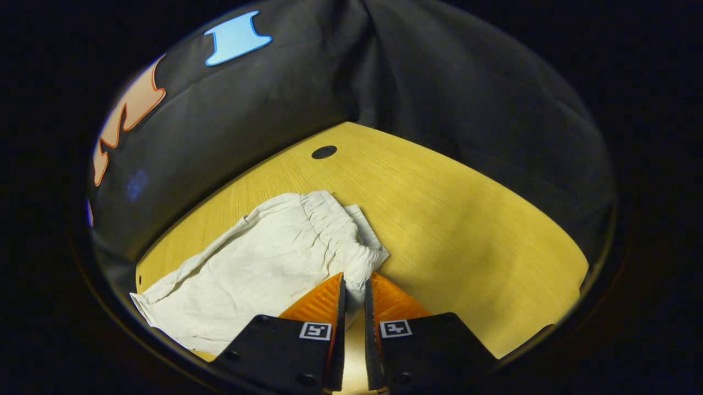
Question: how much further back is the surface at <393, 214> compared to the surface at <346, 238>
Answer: About 4.5 centimetres

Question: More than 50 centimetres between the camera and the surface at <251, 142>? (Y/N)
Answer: N

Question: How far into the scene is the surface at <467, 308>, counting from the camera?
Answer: About 10.3 centimetres

